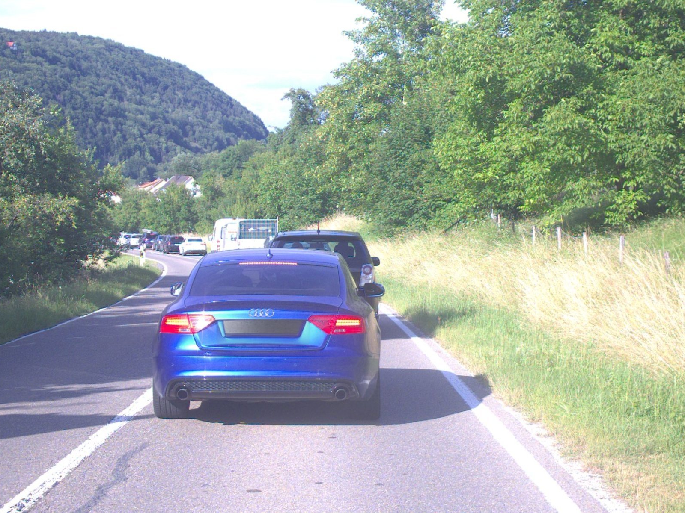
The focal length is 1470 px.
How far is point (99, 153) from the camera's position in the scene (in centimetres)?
4160

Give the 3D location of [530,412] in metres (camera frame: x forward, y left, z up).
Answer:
(12.72, -1.62, -1.34)

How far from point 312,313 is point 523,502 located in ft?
9.71

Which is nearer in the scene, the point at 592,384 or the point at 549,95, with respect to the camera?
the point at 592,384

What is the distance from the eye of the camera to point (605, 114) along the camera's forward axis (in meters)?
38.7

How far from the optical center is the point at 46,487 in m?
8.58

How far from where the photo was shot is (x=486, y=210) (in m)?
53.8

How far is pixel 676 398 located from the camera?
12.0 meters

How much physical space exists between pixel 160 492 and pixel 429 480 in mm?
1693

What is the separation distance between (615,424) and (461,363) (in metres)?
6.60

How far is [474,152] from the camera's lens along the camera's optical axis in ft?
136

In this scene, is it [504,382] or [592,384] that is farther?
[504,382]

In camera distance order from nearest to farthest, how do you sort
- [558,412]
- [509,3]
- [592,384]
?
[558,412], [592,384], [509,3]

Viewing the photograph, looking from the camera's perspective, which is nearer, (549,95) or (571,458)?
(571,458)

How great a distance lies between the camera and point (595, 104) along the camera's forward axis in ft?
126

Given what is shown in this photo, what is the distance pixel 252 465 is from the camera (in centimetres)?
959

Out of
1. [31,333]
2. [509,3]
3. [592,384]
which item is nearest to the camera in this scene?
[592,384]

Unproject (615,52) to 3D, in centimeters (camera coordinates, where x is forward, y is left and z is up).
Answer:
(3788, -704, 523)

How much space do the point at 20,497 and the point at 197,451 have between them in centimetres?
211

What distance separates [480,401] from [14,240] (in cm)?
1912

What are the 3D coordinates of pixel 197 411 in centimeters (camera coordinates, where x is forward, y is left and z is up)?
(1165, 116, -122)

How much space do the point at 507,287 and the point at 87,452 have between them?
18.8 metres

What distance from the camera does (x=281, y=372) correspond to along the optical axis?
10771 millimetres
